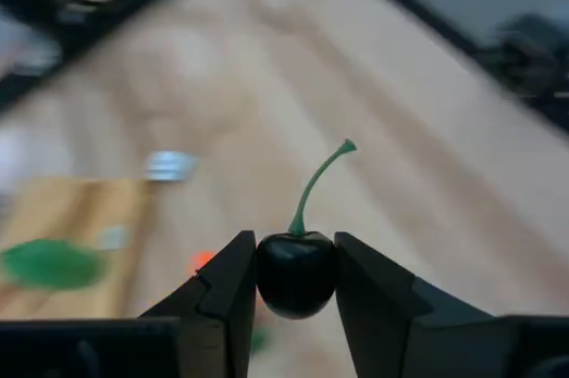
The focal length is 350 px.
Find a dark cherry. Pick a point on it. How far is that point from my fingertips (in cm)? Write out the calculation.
Where the fingertips would meet: at (293, 247), depth ≈ 11.0 cm
Dark cherry: at (297, 276), depth ≈ 9.6 cm
Forward = object depth - fingertip depth = 9.6 - 11.0 = -1.4 cm
Right of the fingertips ≈ 0.0 cm
Down from the fingertips ≈ 0.6 cm
Straight-line distance = sqrt(forward^2 + right^2 + down^2) = sqrt((-1.4)^2 + 0.0^2 + 0.6^2) = 1.5 cm
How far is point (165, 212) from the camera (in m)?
0.366
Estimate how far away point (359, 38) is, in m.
0.372
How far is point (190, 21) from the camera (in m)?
0.482
